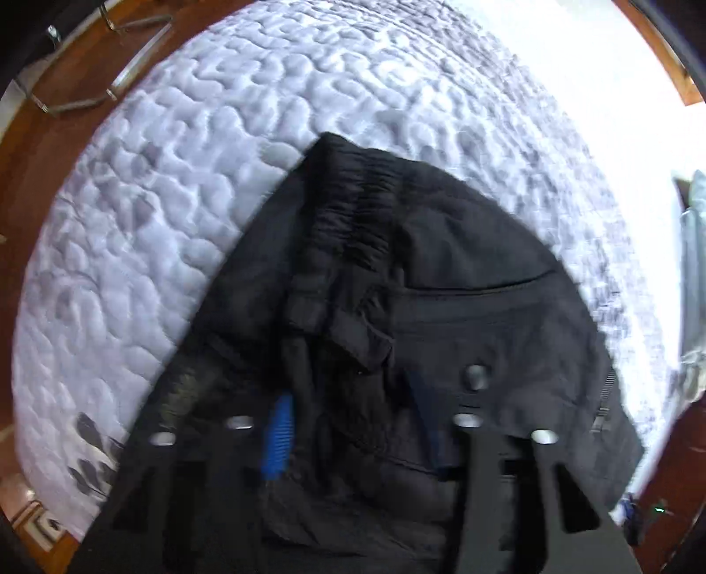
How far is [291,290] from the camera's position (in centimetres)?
11.1

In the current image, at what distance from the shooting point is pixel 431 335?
0.125m

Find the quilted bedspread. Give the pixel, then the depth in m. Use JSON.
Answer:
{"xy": [185, 186], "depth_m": 0.125}

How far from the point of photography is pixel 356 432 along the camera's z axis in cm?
10.6

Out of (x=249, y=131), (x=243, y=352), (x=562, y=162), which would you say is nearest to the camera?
(x=243, y=352)

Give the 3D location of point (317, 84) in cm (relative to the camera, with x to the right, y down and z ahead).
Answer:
(-2.4, -14.7, 14.0)

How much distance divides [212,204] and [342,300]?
0.298 ft

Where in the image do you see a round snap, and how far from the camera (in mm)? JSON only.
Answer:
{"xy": [476, 376], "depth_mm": 131}

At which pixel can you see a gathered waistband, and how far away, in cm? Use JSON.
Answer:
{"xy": [353, 221], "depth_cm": 11.9}

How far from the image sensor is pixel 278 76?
0.135 m

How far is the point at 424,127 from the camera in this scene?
155 millimetres

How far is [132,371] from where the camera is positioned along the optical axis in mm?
115

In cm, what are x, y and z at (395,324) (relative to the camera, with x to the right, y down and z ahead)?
(1.9, 1.0, 12.1)

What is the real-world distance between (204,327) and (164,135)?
13.2 cm

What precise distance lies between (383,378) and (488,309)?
69 mm

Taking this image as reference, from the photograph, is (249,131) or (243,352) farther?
(249,131)

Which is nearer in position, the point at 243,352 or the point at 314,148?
the point at 243,352

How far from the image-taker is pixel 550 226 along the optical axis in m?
0.180

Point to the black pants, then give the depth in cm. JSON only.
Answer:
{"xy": [441, 283], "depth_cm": 12.5}

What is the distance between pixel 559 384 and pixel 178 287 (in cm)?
25.0

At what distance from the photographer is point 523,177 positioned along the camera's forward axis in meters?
0.174
